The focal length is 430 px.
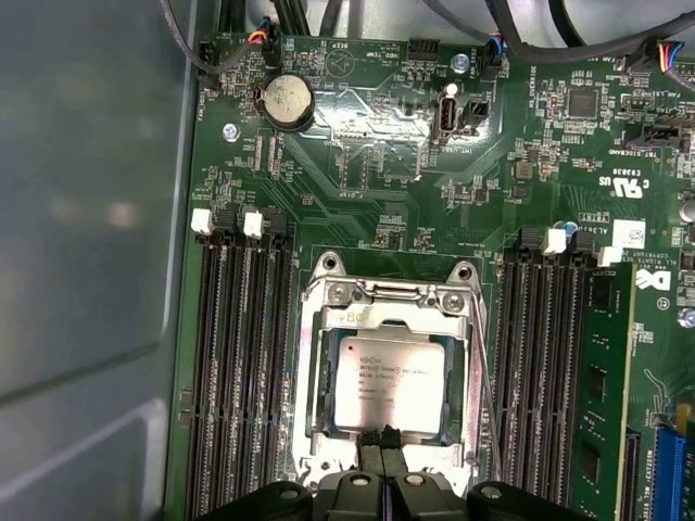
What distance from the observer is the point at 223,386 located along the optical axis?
0.587 ft

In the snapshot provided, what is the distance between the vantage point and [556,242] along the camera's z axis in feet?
0.520

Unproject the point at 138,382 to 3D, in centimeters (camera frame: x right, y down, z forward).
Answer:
(-7.7, 4.3, 15.8)

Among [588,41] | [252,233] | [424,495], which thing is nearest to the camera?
[424,495]

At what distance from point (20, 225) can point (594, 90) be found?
20.6cm

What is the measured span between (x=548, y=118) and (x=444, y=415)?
0.426ft

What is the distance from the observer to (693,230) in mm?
175

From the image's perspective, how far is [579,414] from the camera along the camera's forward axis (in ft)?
0.554

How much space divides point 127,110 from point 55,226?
0.050 m

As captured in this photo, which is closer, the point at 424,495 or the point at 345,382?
the point at 424,495

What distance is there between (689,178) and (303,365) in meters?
0.177

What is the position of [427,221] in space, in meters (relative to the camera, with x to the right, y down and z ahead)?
(0.034, -0.019, 0.179)

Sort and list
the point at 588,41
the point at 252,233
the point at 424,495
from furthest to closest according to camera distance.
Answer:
the point at 588,41
the point at 252,233
the point at 424,495

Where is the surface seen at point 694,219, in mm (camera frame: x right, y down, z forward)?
(142, -19, 173)

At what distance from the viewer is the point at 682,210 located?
0.174 metres

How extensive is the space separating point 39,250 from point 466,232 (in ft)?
0.479

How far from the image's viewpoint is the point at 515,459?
17.5cm

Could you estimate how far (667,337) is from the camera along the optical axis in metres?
0.175

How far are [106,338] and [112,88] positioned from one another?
0.256 ft

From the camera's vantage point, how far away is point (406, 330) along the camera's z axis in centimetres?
17.2

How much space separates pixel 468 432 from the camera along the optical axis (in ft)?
0.578

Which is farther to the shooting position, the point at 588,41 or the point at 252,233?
the point at 588,41
